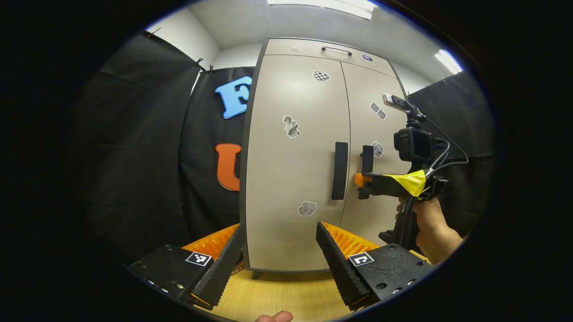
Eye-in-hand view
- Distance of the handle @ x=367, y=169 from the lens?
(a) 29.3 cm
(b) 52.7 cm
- (a)
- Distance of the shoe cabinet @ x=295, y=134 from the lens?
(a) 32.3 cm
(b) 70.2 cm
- (a)
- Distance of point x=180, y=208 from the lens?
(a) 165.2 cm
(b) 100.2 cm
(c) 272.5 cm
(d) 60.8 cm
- (d)
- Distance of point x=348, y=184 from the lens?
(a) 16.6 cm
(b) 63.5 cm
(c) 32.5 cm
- (c)
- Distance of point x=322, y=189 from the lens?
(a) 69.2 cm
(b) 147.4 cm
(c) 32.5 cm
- (c)
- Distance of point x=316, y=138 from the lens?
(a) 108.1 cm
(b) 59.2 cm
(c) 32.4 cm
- (c)
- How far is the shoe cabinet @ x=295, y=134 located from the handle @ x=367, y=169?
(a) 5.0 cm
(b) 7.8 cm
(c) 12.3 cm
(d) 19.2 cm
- (d)
